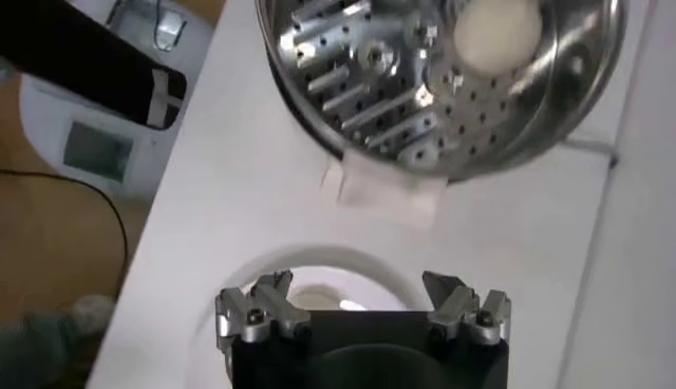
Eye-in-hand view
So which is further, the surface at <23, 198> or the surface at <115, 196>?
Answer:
the surface at <23, 198>
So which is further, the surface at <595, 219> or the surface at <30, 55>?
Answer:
the surface at <30, 55>
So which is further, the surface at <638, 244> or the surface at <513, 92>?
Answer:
the surface at <638, 244>
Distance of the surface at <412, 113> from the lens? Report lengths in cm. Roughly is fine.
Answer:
33 cm
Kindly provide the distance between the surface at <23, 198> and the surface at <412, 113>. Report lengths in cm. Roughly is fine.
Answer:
138 cm
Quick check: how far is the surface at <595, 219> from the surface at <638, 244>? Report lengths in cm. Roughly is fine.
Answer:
6 cm
